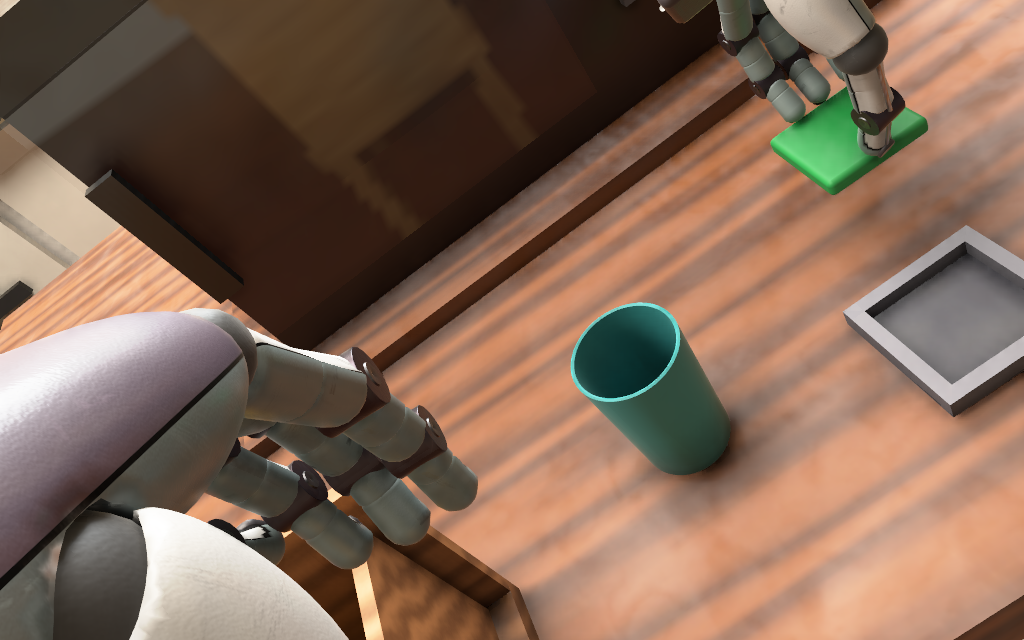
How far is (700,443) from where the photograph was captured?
16.40 inches

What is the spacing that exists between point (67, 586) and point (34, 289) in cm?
237.1

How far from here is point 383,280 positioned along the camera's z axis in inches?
25.93

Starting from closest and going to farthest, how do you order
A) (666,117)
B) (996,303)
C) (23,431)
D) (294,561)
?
(23,431) → (294,561) → (996,303) → (666,117)

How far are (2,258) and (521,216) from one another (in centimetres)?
191.5

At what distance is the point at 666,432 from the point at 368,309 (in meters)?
0.343

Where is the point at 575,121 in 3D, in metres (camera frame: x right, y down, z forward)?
(0.051, -0.160, 0.631)

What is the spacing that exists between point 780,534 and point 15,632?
38.1 cm

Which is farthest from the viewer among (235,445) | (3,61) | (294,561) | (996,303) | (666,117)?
(666,117)

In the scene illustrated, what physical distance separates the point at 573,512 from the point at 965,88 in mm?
366

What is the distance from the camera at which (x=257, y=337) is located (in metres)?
0.137

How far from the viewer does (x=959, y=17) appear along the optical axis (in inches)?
21.19

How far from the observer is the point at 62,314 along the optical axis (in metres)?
1.094

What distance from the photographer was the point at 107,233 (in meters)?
2.069

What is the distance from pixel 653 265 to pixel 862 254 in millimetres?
138

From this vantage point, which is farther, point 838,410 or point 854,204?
point 854,204

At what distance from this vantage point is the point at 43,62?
0.486 meters

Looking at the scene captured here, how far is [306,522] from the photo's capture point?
0.209 meters

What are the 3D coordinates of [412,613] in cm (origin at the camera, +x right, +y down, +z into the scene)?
(-4.5, 13.3, 35.3)

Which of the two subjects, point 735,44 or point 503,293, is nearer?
point 735,44

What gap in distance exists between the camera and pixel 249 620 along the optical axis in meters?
0.078

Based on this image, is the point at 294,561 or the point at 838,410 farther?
the point at 838,410

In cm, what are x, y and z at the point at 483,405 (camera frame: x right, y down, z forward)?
(-2.0, 6.1, 55.5)
